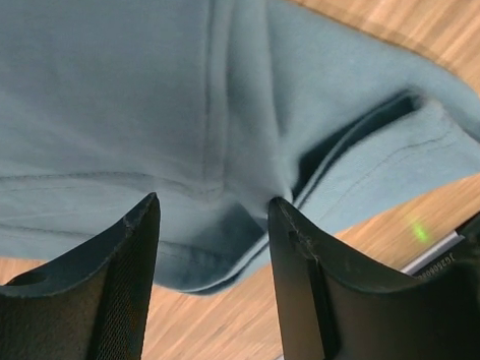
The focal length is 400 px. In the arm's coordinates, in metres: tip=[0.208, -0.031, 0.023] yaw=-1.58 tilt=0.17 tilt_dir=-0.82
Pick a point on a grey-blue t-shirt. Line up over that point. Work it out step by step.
Grey-blue t-shirt: pixel (53, 43)
Spot straight below the gripper: (213, 180)
Offset right in the image ≈ -0.044 m
Offset up in the image ≈ 0.063 m
Image right, in the arm's axes = (cos(yaw), sin(yaw)) = (cos(-1.58), sin(-1.58)) = (-0.009, -1.000)
Image up, in the arm's axes = (-sin(yaw), cos(yaw)) = (1.000, -0.009)
Move = offset right × image right + offset up × image up = -0.044 × (-0.009, -1.000) + 0.063 × (1.000, -0.009) = (0.063, 0.043) m
Target = tip + move = (0.208, -0.031) + (0.063, 0.043) = (0.271, 0.012) m
Distance to move = √(0.063² + 0.043²) = 0.076 m
Lined up already (within 0.02 m)? 0.076 ≥ 0.02, so no
